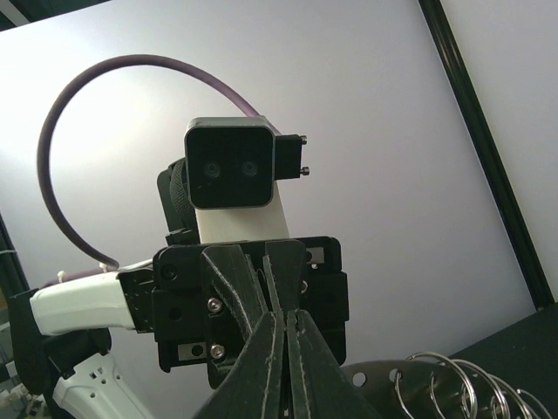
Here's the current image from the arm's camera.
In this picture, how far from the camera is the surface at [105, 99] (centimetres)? That's 67.4 centimetres.
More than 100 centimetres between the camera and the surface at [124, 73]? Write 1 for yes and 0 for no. 0
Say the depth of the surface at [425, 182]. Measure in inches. Depth: 30.2 inches.
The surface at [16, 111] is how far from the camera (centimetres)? 65.3 centimetres, roughly.
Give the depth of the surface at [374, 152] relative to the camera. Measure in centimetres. Estimated at 75.2 centimetres.
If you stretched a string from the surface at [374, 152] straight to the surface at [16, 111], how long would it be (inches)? 28.7 inches
